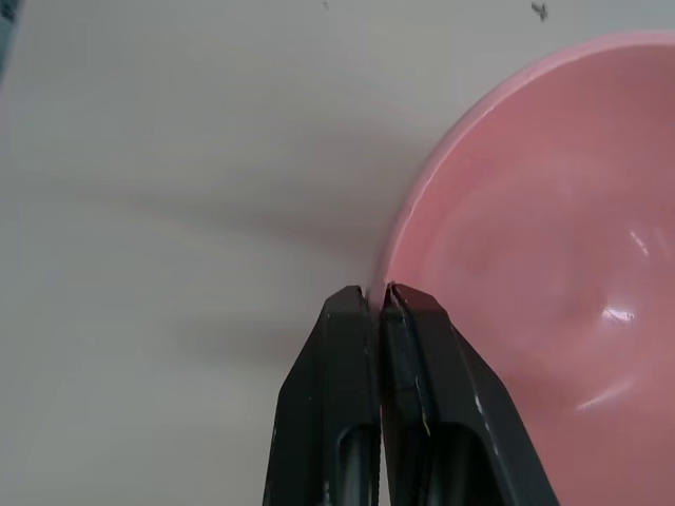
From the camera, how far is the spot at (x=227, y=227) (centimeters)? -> approximately 14 cm
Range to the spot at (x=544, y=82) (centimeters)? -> approximately 9 cm
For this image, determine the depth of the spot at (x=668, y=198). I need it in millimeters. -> approximately 125 mm
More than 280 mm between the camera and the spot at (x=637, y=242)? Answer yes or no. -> no
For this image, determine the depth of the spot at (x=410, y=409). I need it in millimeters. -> approximately 62 mm
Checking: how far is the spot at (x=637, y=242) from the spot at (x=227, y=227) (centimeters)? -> approximately 13 cm
